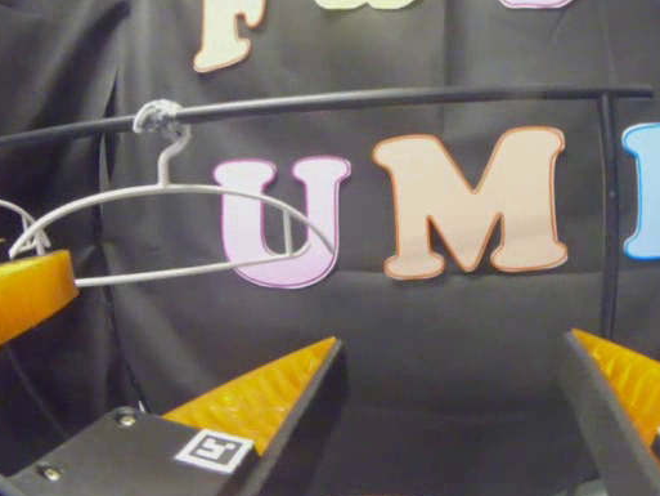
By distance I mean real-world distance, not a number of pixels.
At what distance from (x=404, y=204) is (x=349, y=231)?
119 mm

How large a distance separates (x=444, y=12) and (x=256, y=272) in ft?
2.220

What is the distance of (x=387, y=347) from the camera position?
774 mm

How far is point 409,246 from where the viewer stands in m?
0.728

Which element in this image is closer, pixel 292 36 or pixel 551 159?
pixel 551 159

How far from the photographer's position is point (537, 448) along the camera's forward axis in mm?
732

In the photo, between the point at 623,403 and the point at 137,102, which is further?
the point at 137,102

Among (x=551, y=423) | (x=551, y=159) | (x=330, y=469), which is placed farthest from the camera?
(x=330, y=469)

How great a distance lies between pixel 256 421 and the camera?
111mm

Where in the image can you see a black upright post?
(609, 215)

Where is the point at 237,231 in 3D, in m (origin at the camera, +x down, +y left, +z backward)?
(-0.032, 0.187, -0.814)

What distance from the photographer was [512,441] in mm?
744

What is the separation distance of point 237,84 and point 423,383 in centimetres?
76.9

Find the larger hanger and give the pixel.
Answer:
(174, 228)

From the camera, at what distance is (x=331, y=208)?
76.4 centimetres

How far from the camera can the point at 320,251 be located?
776 mm

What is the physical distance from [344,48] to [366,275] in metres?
0.486

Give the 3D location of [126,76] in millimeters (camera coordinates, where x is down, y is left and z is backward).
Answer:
(-405, 510, -809)

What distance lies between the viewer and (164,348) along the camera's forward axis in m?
0.886
